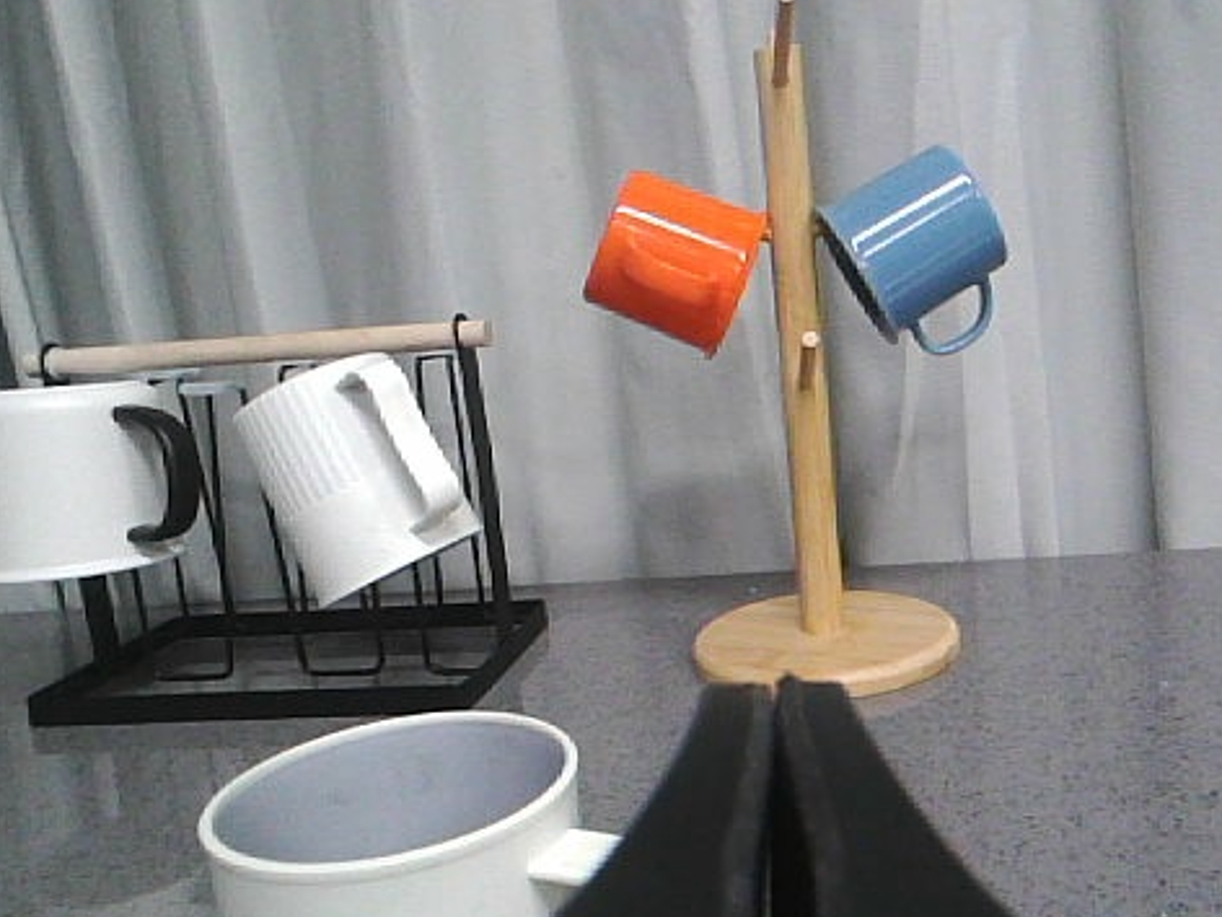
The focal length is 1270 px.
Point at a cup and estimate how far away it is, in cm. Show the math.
Pixel: (915, 237)
Opposite edges: (858, 296), (996, 220)
Size in the image = sqrt((996 - 858)**2 + (296 - 220)**2) = 158 px
Real size ~ 7.2 cm
Depth = focal length * real size / size in the image = 1270 * 7.2 / 158 = 57.9 cm
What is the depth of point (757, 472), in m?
0.802
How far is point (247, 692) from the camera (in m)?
0.628
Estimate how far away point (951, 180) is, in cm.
58.8
